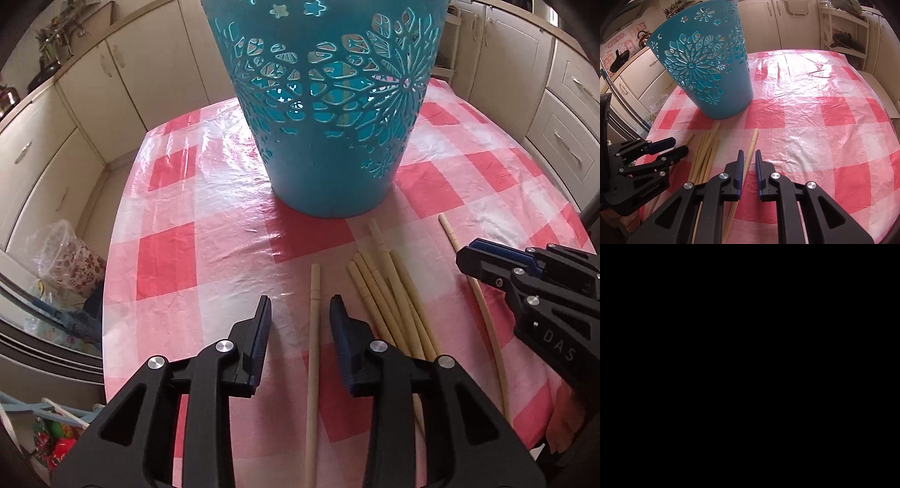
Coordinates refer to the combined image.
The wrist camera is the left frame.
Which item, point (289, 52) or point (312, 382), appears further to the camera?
point (312, 382)

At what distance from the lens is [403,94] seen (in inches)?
3.15

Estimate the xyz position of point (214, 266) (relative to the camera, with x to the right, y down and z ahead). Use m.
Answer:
(-0.057, 0.016, 0.149)

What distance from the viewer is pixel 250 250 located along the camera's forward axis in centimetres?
15.3

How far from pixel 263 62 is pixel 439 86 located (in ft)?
1.326

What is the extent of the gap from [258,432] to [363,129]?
16.3cm

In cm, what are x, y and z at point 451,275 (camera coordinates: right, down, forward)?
(10.3, 2.1, 13.0)

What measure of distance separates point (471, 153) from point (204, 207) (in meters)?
0.281

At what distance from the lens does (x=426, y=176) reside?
0.177m

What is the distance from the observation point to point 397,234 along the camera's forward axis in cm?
15.1

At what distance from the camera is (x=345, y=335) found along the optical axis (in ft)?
0.282

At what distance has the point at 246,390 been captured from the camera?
0.065 meters

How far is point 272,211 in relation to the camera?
16.9 centimetres

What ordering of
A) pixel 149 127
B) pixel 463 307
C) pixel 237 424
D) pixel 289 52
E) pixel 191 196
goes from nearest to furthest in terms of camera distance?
pixel 289 52, pixel 237 424, pixel 463 307, pixel 191 196, pixel 149 127

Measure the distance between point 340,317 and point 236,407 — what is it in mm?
78

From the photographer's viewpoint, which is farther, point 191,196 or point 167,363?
point 191,196

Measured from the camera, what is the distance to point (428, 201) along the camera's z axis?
16.3 centimetres
